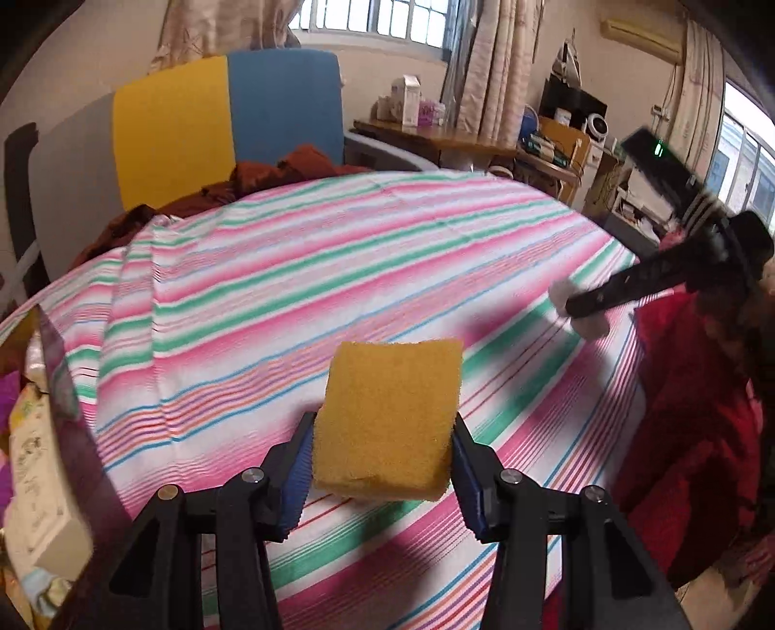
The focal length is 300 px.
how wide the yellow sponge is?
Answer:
~5.4 cm
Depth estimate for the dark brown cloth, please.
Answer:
~43.7 cm
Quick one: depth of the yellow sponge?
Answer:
~11.3 cm
